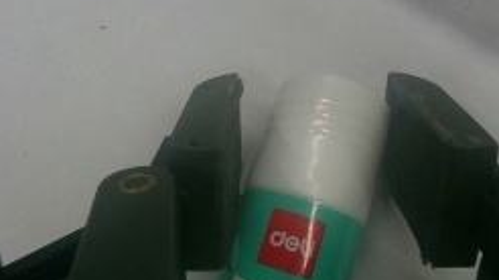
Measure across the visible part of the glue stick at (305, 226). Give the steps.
Physical size ~ 2.2 cm
Edge pixels: (242, 210), (358, 240)
Size in pixels = sqrt((358 - 242)**2 + (240 - 210)**2) = 120 px
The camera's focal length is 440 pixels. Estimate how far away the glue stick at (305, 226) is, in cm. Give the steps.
Depth = focal length * physical size / size in pixels = 440 * 2.2 / 120 = 8.1 cm
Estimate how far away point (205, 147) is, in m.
0.07
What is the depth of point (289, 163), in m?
0.09
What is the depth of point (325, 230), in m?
0.08
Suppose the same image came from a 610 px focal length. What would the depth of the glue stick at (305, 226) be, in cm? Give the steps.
Depth = focal length * physical size / size in pixels = 610 * 2.2 / 120 = 11.2 cm
